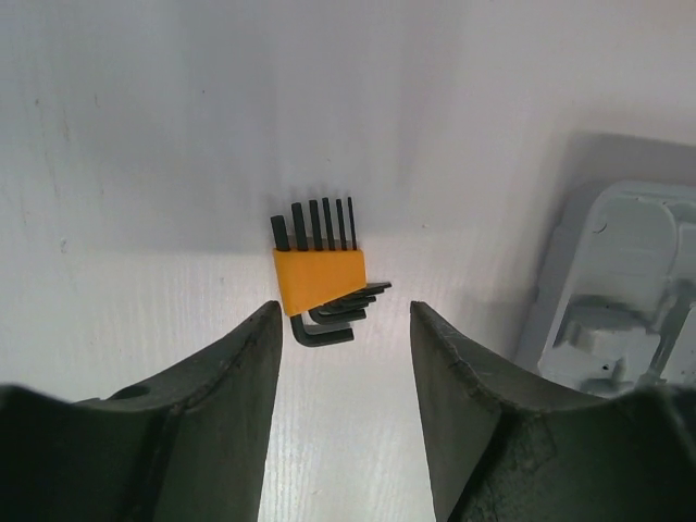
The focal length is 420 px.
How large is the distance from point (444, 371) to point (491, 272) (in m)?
0.106

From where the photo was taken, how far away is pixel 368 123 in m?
0.160

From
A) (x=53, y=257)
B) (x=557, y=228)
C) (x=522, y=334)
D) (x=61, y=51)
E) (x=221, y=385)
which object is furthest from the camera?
(x=522, y=334)

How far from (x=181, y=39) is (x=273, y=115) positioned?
0.038 metres

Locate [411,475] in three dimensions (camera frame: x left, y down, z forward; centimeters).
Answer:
(-3.3, 11.7, 23.1)

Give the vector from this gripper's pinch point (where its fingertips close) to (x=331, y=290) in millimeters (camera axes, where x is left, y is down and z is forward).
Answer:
(6, -7, 26)

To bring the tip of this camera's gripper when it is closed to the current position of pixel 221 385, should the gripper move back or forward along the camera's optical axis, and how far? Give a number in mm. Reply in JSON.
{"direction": "back", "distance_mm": 68}

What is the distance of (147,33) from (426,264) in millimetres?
135

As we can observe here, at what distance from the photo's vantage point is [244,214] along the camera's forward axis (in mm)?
165

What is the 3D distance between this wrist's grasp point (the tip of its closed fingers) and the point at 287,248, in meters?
0.039

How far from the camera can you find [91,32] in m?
0.136

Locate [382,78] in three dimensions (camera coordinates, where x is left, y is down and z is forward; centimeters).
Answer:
(-1.1, -6.7, 15.5)

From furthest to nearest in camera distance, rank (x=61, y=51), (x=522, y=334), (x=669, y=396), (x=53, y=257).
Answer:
1. (x=522, y=334)
2. (x=53, y=257)
3. (x=61, y=51)
4. (x=669, y=396)

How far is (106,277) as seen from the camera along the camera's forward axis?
0.166 meters

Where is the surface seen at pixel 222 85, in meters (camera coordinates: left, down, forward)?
(0.045, -0.062, 0.148)

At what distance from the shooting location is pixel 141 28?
13.8 cm

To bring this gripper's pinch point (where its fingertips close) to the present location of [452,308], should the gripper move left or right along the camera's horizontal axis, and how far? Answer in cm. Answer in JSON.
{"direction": "right", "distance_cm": 4.9}

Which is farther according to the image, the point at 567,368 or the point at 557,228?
the point at 567,368

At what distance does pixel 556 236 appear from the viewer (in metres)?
0.182

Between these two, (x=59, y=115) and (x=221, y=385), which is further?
(x=59, y=115)

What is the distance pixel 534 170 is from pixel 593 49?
0.049m

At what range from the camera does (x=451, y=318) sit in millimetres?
197

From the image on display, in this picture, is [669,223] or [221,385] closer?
[221,385]

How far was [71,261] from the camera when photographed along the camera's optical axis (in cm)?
16.2

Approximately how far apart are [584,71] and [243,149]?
13.6 centimetres

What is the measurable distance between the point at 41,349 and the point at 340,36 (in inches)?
6.74

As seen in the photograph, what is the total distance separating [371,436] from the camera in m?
0.216
